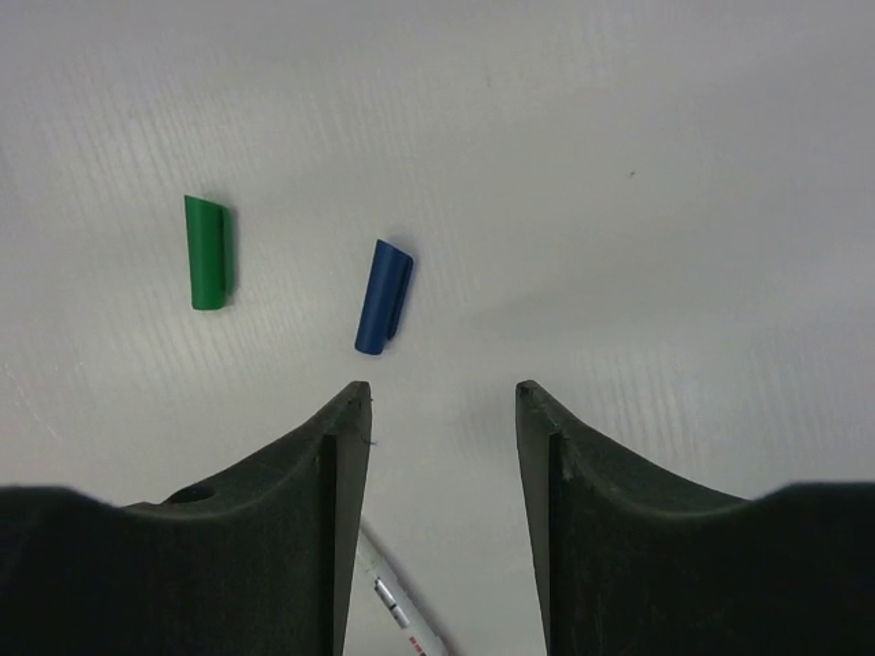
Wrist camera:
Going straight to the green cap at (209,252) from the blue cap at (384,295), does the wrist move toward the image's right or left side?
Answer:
left
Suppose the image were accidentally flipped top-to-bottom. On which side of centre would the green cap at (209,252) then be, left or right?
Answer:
left
